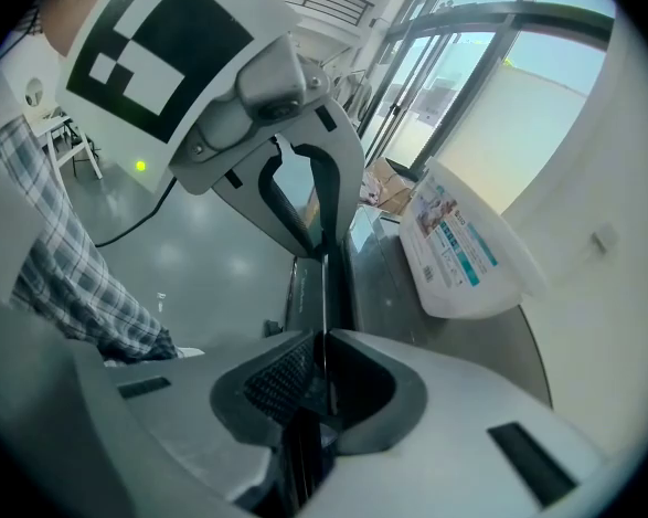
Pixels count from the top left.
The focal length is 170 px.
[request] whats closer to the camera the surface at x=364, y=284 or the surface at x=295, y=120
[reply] The surface at x=295, y=120.
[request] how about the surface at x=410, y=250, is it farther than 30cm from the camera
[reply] No.
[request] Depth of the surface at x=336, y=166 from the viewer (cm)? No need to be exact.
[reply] About 10cm.
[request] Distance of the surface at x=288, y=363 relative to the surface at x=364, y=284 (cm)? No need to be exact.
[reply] About 9cm.
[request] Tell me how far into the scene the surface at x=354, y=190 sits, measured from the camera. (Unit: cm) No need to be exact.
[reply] About 12cm.
